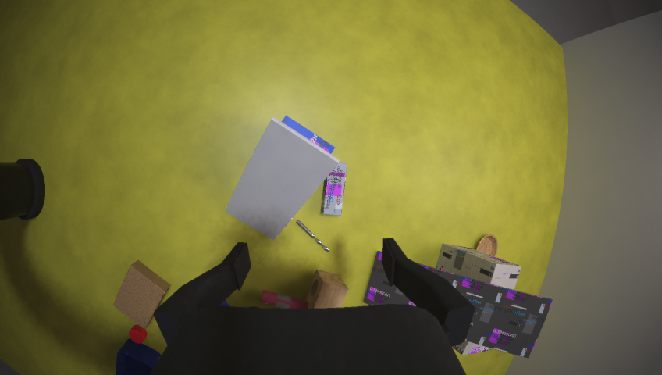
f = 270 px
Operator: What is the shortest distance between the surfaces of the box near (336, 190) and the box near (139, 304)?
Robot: 21.4 centimeters
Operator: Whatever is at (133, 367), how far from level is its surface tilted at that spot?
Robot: 0°
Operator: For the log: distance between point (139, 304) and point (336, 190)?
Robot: 28.7 centimeters
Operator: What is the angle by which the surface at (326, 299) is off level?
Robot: 0°
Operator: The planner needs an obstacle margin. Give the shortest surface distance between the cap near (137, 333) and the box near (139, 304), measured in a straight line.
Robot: 1.8 centimeters
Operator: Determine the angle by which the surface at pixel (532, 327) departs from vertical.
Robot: 42°
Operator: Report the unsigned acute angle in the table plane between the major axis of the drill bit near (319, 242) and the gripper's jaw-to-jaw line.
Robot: 48°
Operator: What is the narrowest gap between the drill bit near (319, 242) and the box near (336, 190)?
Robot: 2.4 centimeters
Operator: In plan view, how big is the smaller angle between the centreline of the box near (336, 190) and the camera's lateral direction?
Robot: 83°
